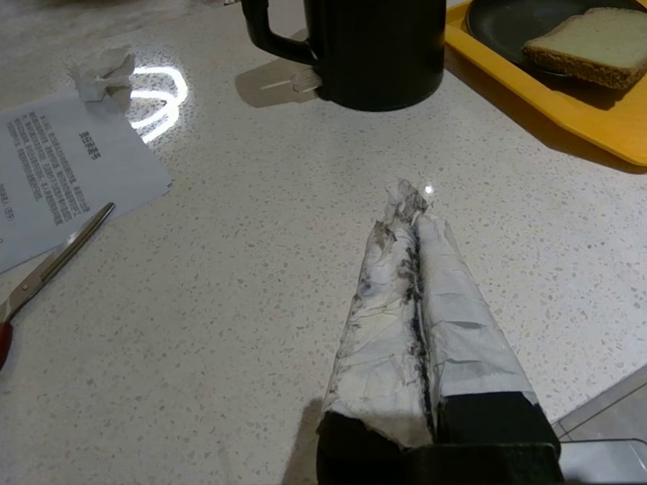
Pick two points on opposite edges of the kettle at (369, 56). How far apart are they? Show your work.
Real size: about 16.2 cm
Opposite edges: (277, 56), (443, 56)
Apparent size = 443 - 277 = 166 px
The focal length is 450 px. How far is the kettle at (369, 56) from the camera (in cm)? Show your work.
Distance = focal length * real size / apparent size = 450 * 16.2 / 166 = 43.9 cm
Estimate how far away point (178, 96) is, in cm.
49.7
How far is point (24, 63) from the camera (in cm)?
56.1
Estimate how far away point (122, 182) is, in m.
0.42
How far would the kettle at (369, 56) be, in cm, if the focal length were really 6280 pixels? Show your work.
Distance = focal length * real size / apparent size = 6280 * 16.2 / 166 = 612.9 cm
